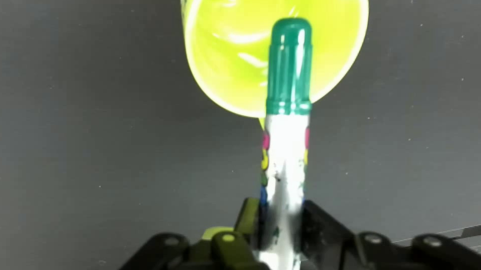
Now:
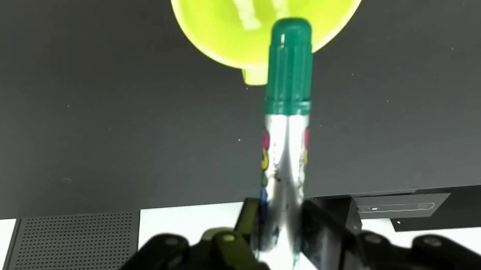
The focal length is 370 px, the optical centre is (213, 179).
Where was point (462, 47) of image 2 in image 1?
[474, 75]
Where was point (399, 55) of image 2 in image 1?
[413, 92]
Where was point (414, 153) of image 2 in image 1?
[452, 188]
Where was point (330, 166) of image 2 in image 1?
[365, 213]
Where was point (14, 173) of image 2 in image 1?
[50, 259]
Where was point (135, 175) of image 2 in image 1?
hidden
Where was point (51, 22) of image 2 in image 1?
[81, 107]
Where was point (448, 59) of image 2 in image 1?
[464, 88]
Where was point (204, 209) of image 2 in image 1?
out of view
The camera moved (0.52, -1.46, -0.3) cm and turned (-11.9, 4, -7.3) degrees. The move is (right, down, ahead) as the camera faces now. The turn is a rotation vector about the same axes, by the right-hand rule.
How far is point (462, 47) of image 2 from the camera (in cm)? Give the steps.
In image 1: (474, 75)
Lens distortion: small
Corrected for the turn = (474, 75) rotated by (11.9, -4, 7.3) degrees = (470, 28)
Disparity in y = 28 − 47 = -19 px
Pixels from centre = 28 − 179 = -151 px
Depth = (focal length × move down − pixels from centre × move ahead) ÷ disparity = (370 × (-1.46) − (-151) × (-0.3)) ÷ (-19) = (-540.2 − 45.3) ÷ (-19) = -585.5 ÷ (-19) = 30.8 cm
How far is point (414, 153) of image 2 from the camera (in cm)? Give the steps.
In image 1: (452, 188)
Lens distortion: small
Corrected for the turn = (452, 188) rotated by (11.9, -4, 7.3) degrees = (421, 140)
Disparity in y = 140 − 153 = -13 px
Pixels from centre = 140 − 179 = -39 px
Depth = (focal length × move down − pixels from centre × move ahead) ÷ disparity = (370 × (-1.46) − (-39) × (-0.3)) ÷ (-13) = (-540.2 − 11.7) ÷ (-13) = -551.9 ÷ (-13) = 42.5 cm
